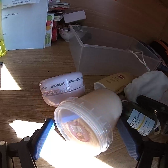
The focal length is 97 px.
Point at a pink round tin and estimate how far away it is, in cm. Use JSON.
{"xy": [62, 88], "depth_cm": 10.9}
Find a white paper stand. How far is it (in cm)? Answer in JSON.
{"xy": [25, 27], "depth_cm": 18.8}
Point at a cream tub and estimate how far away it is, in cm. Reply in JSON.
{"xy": [91, 111], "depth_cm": 7.9}
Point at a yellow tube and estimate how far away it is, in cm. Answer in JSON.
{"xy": [115, 80], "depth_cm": 17.9}
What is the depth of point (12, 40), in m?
0.200
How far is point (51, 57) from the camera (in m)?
0.229
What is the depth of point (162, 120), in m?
0.097
